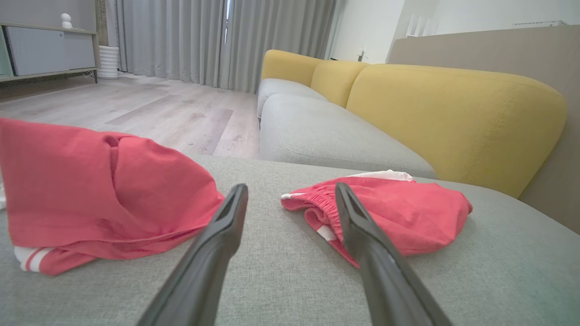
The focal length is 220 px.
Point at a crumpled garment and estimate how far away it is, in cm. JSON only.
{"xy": [91, 189], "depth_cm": 15.8}
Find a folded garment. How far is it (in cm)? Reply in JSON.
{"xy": [398, 213], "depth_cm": 25.9}
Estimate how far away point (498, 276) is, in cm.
24.9
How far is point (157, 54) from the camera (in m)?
3.106
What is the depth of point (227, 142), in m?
1.480
